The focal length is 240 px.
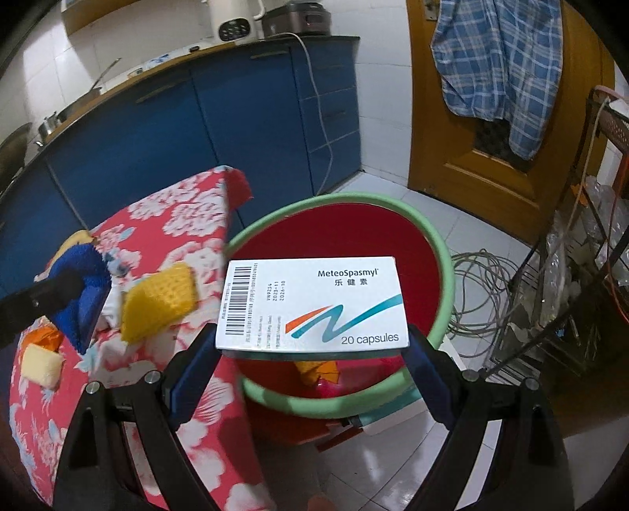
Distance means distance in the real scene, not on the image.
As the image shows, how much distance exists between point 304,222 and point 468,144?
905 mm

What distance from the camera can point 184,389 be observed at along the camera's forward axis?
0.224ft

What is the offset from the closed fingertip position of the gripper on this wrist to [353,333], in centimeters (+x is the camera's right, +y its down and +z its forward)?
(1.7, -0.5, -2.9)

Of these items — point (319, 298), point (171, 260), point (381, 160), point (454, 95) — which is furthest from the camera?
point (381, 160)

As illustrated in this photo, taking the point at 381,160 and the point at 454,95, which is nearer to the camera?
the point at 454,95

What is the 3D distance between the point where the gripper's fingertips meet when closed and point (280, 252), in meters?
0.209

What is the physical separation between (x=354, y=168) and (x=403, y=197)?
0.322 m

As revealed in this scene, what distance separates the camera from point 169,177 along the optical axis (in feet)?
1.952

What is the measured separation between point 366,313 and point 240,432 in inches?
4.46

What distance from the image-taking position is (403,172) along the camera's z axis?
1.136 meters

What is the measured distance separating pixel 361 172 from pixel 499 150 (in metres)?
0.790

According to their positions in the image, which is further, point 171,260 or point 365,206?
point 365,206

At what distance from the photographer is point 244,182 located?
456 mm

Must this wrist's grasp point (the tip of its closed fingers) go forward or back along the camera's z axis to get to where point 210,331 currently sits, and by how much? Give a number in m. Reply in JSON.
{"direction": "back", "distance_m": 0.028}

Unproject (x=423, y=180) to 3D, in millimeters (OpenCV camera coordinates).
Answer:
(544, -393, 1050)

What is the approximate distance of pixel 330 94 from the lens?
0.864 metres

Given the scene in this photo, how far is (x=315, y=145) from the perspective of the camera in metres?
0.967

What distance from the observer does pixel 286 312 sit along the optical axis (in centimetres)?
10.7

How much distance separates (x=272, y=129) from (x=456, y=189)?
2.763ft

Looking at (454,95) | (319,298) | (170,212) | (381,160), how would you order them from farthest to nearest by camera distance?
1. (381,160)
2. (454,95)
3. (170,212)
4. (319,298)

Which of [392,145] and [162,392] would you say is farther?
[392,145]

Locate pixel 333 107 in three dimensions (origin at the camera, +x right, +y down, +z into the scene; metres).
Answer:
(0.089, -0.679, 0.917)

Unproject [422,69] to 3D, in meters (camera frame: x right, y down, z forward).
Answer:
(0.435, -0.762, 0.663)

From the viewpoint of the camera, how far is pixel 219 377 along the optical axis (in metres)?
0.147

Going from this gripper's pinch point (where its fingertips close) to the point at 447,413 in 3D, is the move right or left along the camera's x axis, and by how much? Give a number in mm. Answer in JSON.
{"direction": "right", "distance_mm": 44}

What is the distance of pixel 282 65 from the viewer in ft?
2.109

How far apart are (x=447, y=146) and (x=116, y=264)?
1142 mm
